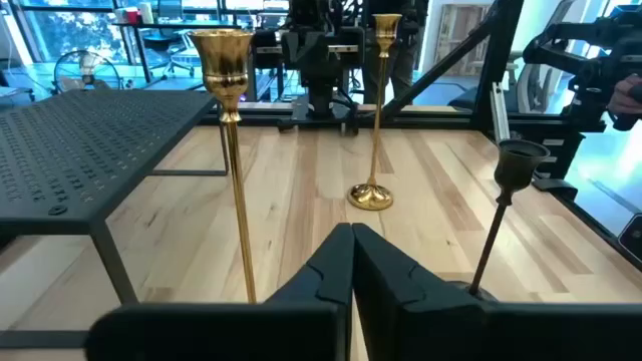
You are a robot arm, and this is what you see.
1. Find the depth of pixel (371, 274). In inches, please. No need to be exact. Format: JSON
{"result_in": 3}
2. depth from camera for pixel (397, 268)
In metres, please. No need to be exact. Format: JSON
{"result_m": 0.07}
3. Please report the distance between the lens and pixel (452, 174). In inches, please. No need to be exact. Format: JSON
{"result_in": 22}
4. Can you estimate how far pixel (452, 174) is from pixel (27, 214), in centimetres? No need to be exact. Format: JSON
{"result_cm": 54}
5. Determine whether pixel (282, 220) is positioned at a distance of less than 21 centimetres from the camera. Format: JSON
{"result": false}
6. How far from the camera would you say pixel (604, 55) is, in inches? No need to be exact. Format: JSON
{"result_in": 27}
